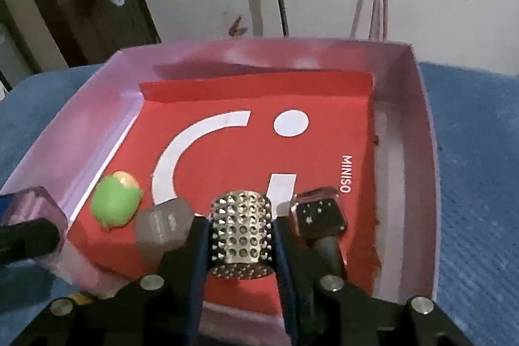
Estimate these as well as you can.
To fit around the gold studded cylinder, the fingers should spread 2 centimeters.
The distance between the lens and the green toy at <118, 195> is 23 centimeters.
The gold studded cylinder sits 11 centimeters from the camera.
